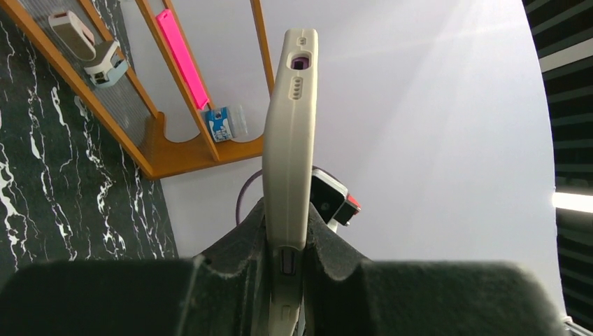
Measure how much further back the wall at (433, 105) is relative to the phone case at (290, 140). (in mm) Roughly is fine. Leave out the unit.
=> 663
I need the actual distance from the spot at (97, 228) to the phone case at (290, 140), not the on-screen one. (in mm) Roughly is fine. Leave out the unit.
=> 450
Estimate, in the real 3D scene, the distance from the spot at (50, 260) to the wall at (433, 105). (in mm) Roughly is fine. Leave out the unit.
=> 786
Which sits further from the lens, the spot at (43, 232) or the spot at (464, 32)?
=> spot at (464, 32)
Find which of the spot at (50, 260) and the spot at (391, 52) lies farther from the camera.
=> spot at (391, 52)
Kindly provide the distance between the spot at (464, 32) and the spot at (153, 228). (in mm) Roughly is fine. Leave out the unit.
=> 848
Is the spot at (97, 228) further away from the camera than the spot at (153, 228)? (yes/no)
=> no
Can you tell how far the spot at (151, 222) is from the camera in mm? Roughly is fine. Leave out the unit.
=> 598
